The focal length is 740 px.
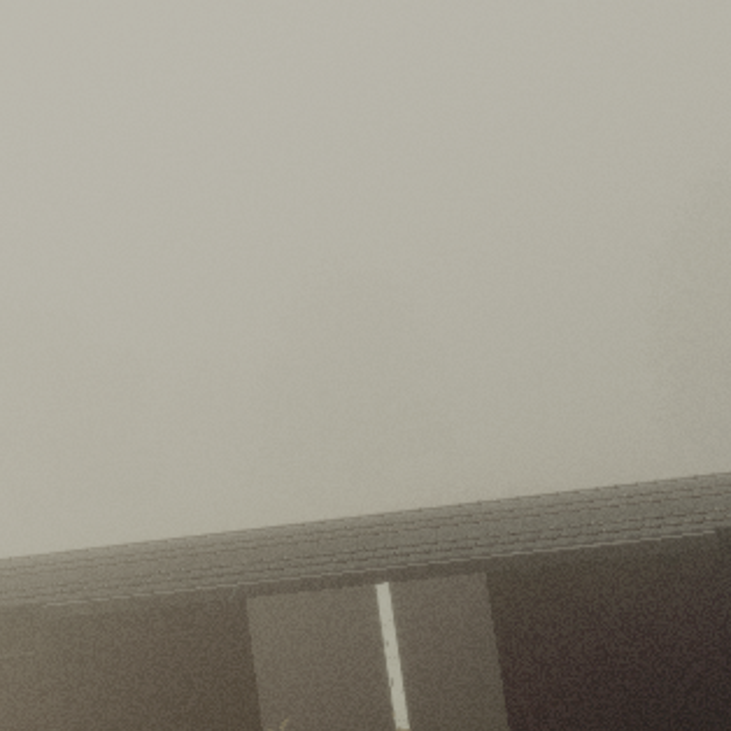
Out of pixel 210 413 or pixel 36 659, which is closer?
pixel 36 659

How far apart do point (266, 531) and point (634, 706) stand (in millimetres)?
4924

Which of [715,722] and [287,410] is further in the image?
[287,410]

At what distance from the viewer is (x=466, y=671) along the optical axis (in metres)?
11.7

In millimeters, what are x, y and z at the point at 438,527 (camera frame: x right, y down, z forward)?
(872, 2032, 9435)

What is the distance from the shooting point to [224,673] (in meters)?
8.56

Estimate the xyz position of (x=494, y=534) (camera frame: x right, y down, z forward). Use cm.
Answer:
(147, 198, 888)

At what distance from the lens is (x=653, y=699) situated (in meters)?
8.29

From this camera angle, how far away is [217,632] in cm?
858

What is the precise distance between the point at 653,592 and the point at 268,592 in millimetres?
4189

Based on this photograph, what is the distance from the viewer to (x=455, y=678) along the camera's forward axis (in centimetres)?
1174

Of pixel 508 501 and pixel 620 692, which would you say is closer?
pixel 620 692

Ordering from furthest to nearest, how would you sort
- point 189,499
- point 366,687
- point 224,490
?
point 224,490 > point 189,499 > point 366,687

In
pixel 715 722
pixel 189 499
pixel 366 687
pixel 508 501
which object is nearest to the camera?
pixel 715 722

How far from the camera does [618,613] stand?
835cm

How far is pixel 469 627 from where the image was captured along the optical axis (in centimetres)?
1176
